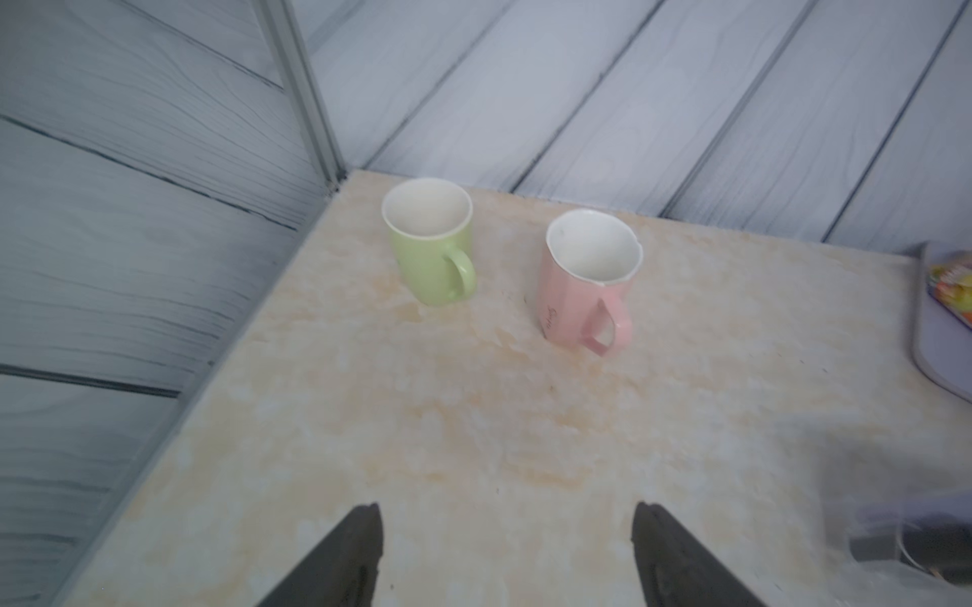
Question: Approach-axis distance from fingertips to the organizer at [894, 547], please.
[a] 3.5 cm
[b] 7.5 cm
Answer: b

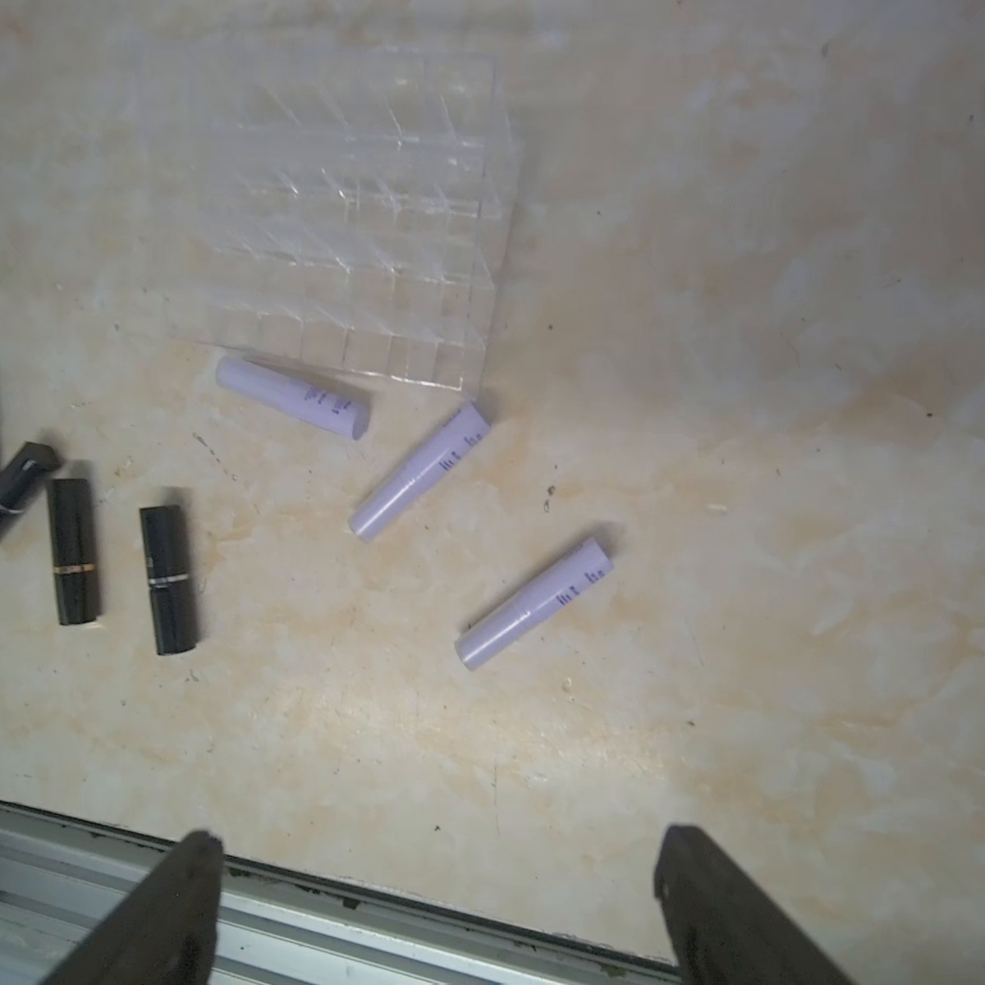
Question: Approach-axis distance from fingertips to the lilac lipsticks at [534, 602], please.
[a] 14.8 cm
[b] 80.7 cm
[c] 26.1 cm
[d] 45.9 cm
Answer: a

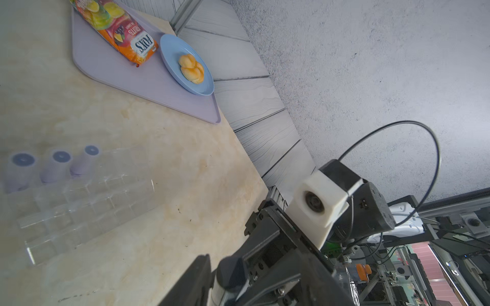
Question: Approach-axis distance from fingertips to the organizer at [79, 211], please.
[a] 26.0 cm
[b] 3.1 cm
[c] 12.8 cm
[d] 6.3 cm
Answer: c

